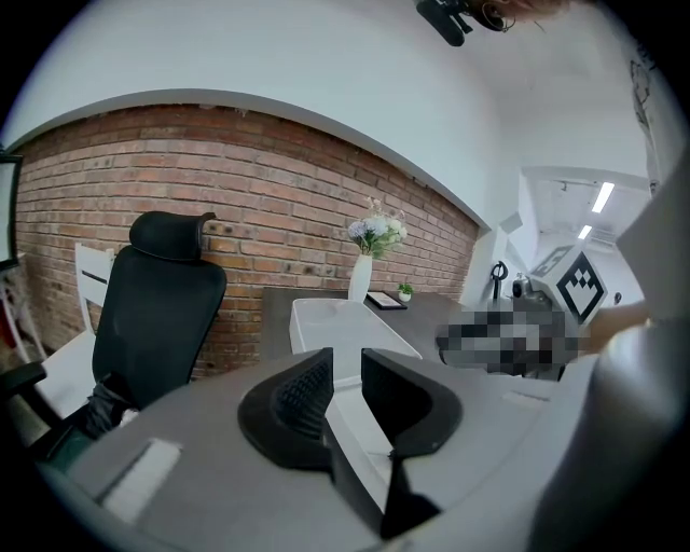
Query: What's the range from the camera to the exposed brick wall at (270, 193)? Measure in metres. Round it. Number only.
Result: 0.55
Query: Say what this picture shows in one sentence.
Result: A wide-angle view from a gripper shows a dark table with a vase of flowers, with chairs beside it and a brick wall behind.
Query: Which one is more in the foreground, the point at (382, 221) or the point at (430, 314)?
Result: point at (382, 221)
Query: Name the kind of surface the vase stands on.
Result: It stands on a dark grey tabletop.
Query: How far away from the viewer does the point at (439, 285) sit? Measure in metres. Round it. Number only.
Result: 1.20
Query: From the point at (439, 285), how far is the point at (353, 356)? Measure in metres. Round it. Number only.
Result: 1.20
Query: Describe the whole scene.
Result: A black gripper reaches over a dark grey table holding a long white object, a white vase of pale flowers and a small potted plant. A black office chair with a headrest and a white chair stand to the left, in front of a red brick wall. On the right there is a cube with a black and white marker pattern, next to a pixelated patch.
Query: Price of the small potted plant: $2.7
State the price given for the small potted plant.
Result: $2.7
